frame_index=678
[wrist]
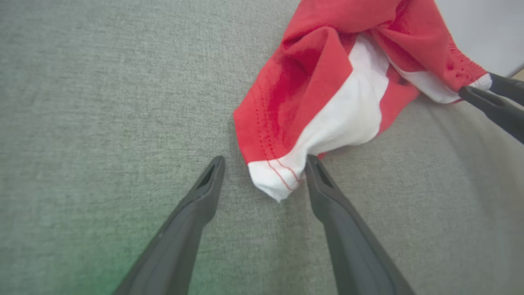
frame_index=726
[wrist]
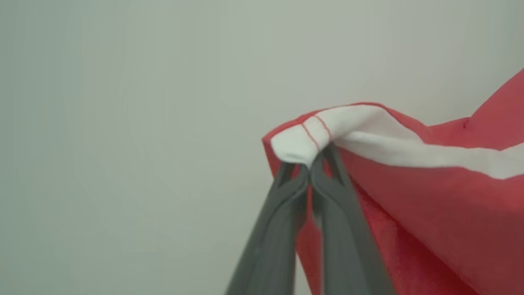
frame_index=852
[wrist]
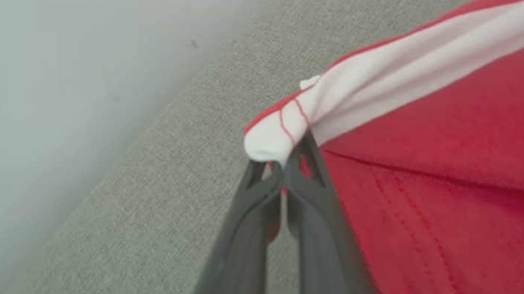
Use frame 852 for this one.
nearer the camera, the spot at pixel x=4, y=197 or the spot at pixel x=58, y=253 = the spot at pixel x=58, y=253
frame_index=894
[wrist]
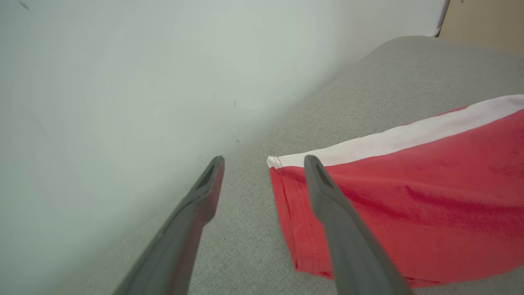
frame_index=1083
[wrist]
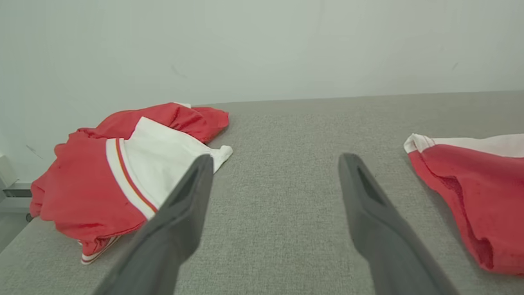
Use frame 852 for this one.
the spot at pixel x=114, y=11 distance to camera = 0.311 metres
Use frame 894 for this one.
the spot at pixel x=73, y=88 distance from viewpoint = 0.264 metres
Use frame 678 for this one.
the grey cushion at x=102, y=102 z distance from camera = 0.094 metres
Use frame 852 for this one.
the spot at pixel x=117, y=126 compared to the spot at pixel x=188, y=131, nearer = the spot at pixel x=188, y=131
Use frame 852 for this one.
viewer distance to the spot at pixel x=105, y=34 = 0.315 metres
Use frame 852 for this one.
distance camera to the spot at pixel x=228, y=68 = 0.227 metres
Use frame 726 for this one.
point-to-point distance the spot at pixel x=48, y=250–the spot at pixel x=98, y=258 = 0.050 metres
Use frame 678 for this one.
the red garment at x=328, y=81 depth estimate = 0.103 metres
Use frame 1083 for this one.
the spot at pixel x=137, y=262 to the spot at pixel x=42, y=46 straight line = 0.845 metres
